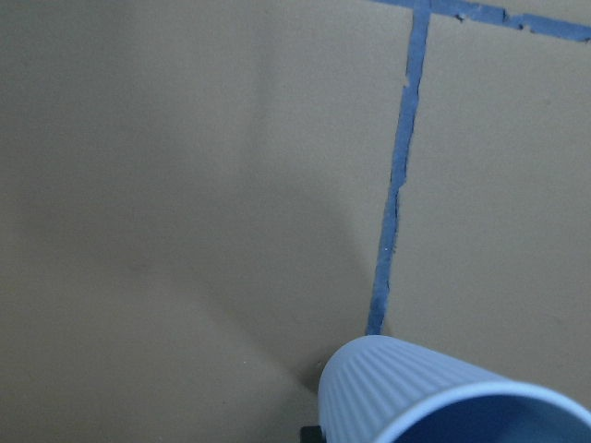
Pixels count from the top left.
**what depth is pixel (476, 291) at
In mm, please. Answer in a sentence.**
In this image, the depth of pixel (476, 291) is roughly 243 mm.

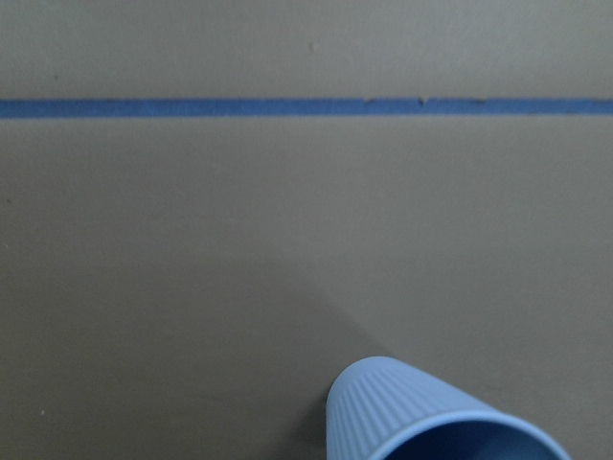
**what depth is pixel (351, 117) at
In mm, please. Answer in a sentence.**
In this image, the depth of pixel (351, 117) is roughly 242 mm.

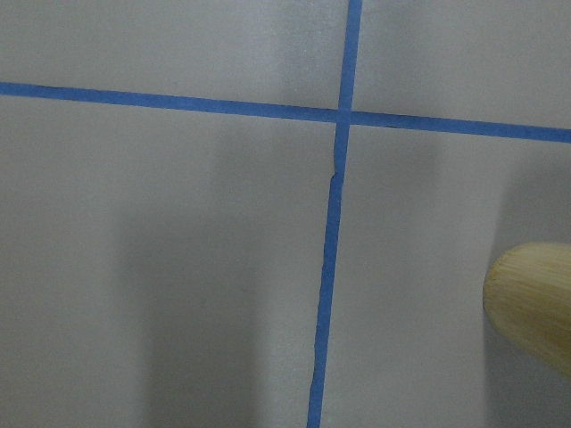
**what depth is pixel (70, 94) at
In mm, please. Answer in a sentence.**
In this image, the depth of pixel (70, 94) is roughly 319 mm.

